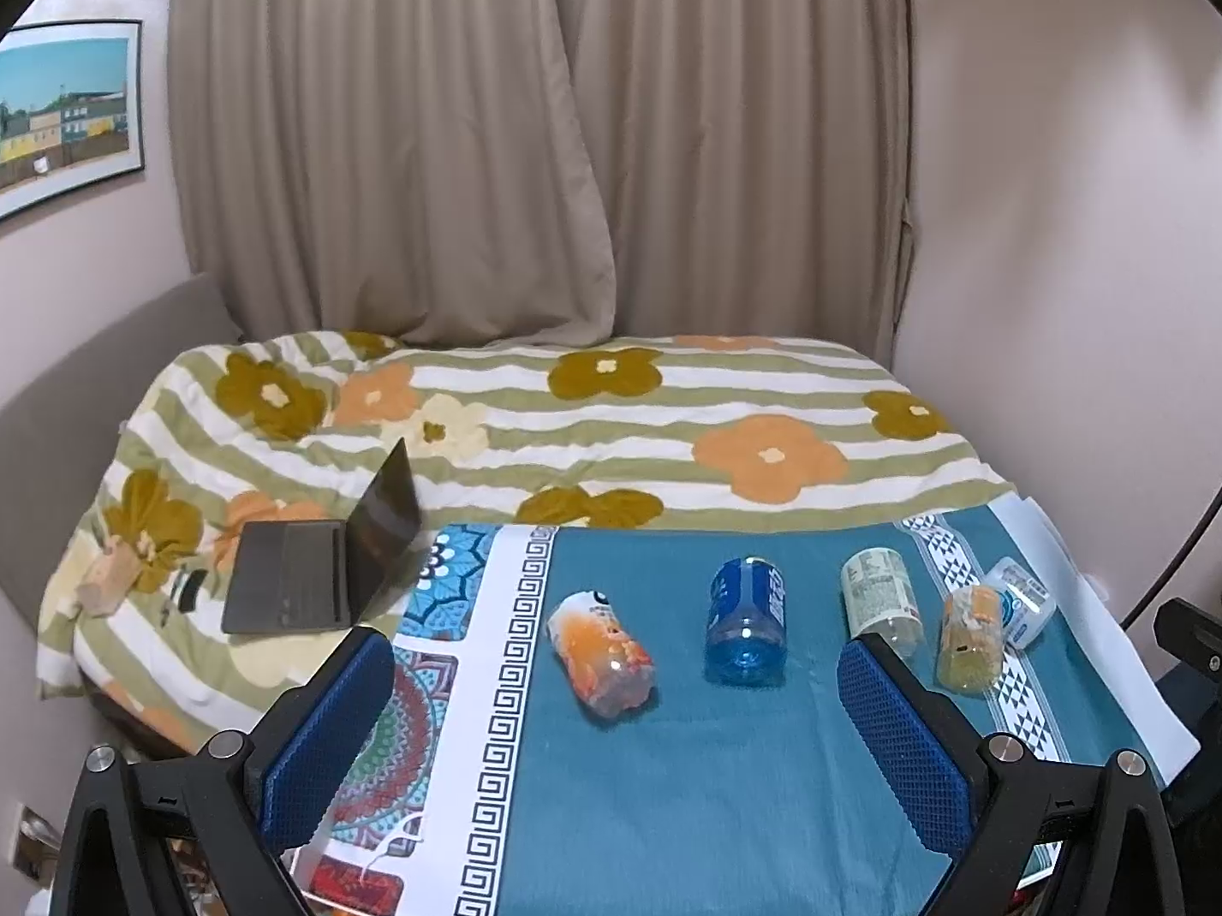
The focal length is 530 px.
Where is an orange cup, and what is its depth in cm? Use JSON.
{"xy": [602, 657], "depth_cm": 35.5}
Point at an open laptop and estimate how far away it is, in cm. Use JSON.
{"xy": [324, 558], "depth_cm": 78.5}
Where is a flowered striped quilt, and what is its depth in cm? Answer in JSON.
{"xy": [623, 421], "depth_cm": 107.2}
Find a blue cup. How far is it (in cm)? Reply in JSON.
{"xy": [748, 620], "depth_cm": 37.0}
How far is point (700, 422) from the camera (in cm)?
106.5
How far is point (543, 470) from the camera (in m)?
0.97
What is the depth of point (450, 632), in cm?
43.9
